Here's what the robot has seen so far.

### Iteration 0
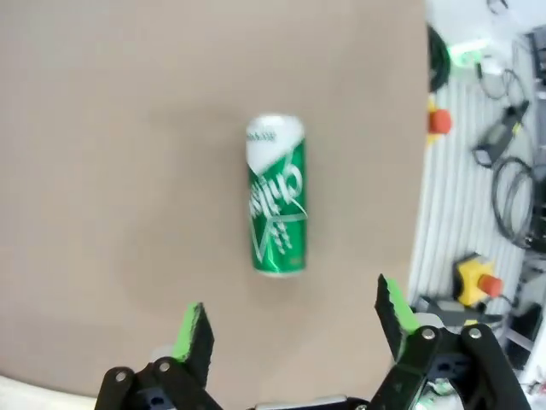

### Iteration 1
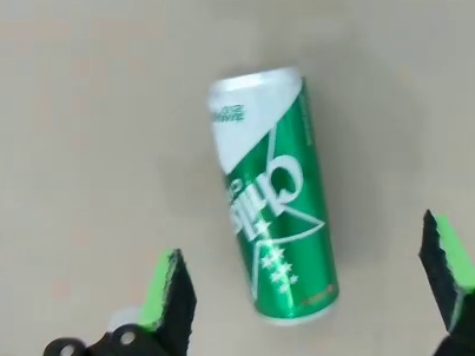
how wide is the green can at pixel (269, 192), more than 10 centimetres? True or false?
false

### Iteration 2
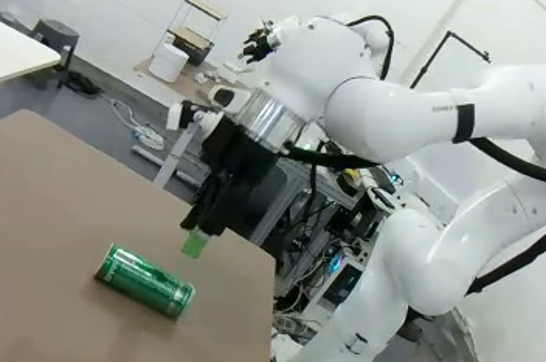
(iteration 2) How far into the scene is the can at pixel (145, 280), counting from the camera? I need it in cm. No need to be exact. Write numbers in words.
seventy-five centimetres
